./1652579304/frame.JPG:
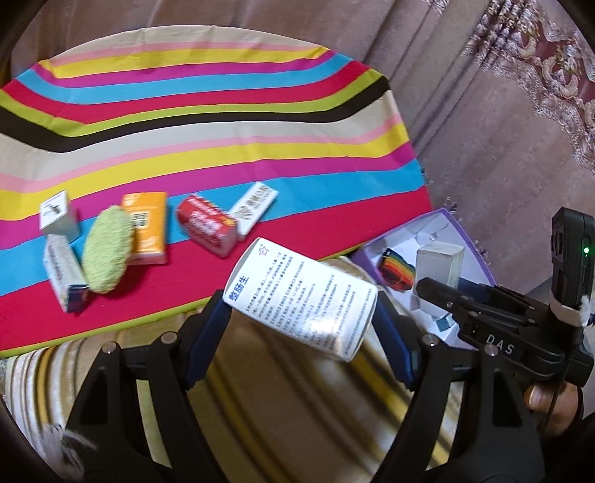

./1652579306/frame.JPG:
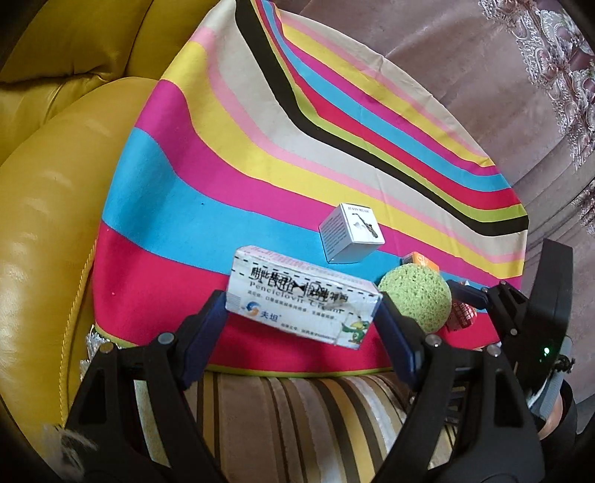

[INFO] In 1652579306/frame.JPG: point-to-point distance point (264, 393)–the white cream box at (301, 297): 0.07 meters
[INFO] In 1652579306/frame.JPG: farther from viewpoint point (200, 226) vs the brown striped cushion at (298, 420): Point (200, 226)
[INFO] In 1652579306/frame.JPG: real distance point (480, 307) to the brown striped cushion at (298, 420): 0.19 meters
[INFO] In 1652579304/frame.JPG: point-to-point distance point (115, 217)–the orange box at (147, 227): 0.03 meters
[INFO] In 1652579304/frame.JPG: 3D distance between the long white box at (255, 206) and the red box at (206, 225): 0.07 meters
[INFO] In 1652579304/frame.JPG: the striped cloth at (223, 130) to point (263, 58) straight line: 0.34 meters
